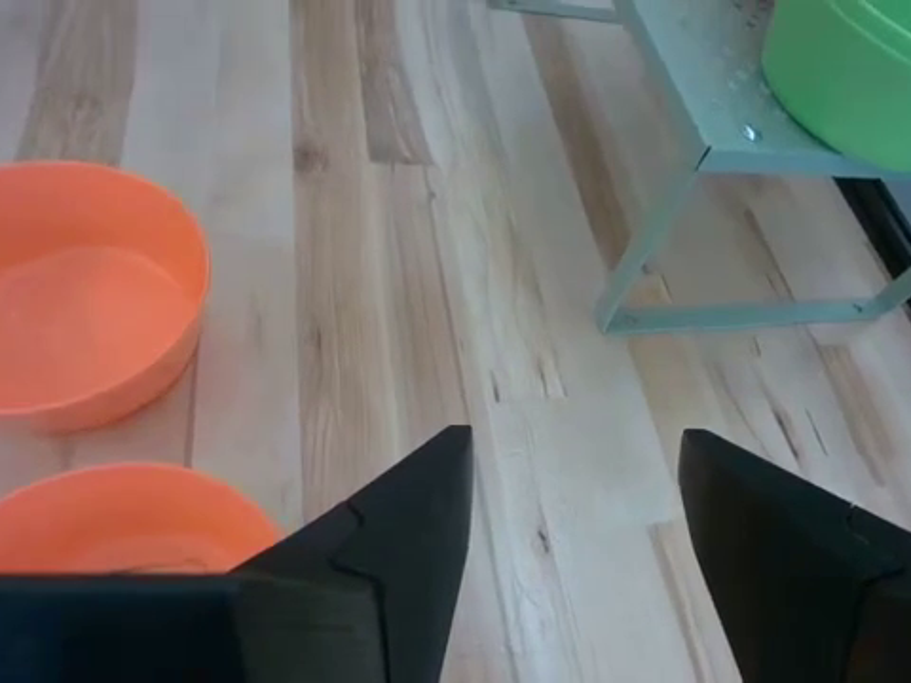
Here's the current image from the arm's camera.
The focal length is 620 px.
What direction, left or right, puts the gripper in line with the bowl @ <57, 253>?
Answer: Left, judging by the image.
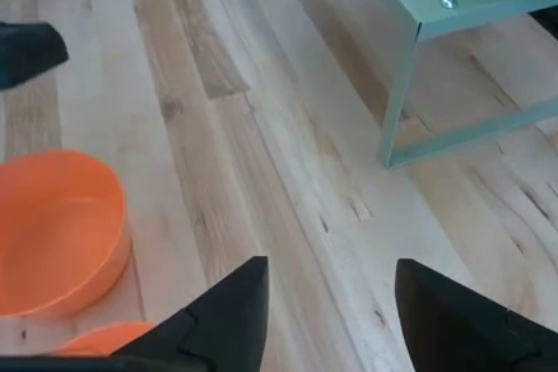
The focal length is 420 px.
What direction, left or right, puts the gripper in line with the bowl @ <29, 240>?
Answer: Left, judging by the image.
